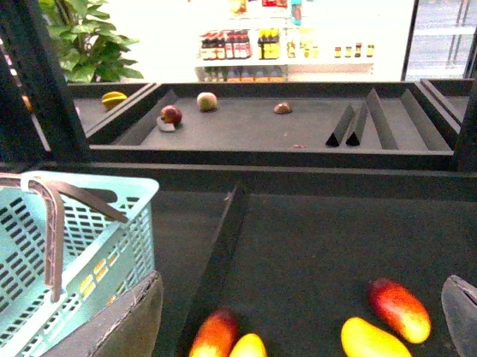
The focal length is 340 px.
- Robot, how far are your fingertips from the mango at <373, 350>? Use mm. Answer in a sentence.
- The mango at <373, 350> is 424 mm away.
